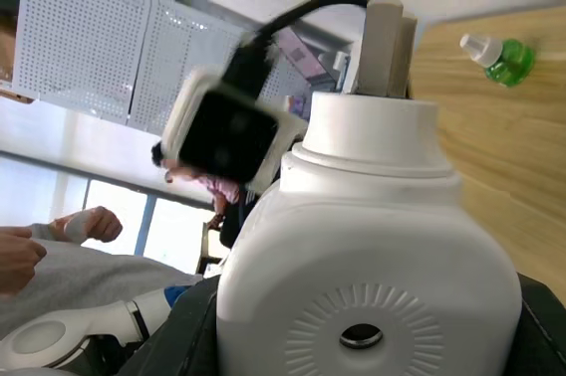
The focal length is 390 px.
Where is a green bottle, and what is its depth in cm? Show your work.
Pixel: (508, 60)
Edges: (473, 58), (533, 65)
Apparent size = sqrt((533 - 473)**2 + (65 - 58)**2) = 60 px
Real size ~ 6.6 cm
Distance from the camera = focal length * real size / apparent size = 390 * 6.6 / 60 = 42.9 cm
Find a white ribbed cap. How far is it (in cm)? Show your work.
Pixel: (483, 49)
Edges: (463, 48), (500, 53)
Apparent size = sqrt((500 - 463)**2 + (53 - 48)**2) = 37 px
Real size ~ 3.9 cm
Distance from the camera = focal length * real size / apparent size = 390 * 3.9 / 37 = 41.1 cm
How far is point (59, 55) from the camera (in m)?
1.090
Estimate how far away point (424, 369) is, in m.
0.075
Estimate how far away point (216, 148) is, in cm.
20.2
